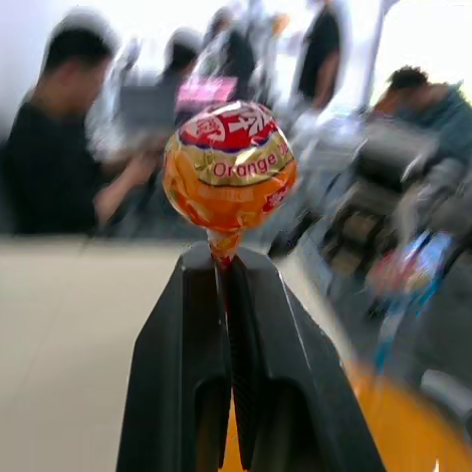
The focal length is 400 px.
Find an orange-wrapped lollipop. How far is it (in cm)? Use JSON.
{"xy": [229, 166], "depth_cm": 7.7}
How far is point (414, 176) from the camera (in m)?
0.305
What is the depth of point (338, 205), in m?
0.331
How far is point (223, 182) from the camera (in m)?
0.076
